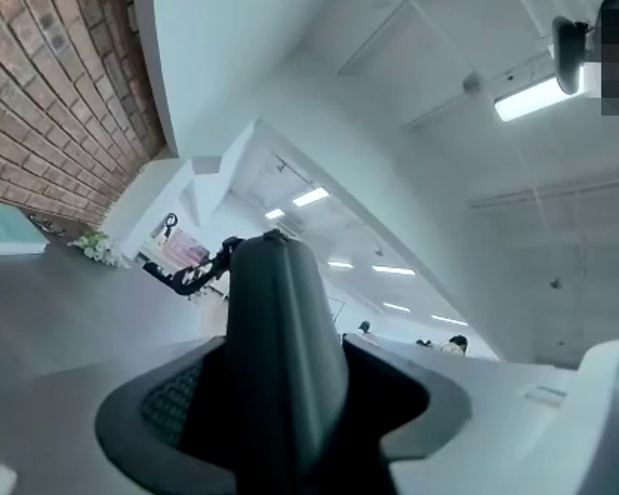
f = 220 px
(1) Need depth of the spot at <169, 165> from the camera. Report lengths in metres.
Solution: 1.25 m
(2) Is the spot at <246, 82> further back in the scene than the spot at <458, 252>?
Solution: Nope
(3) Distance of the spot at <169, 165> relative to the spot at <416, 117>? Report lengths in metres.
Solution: 2.49 m
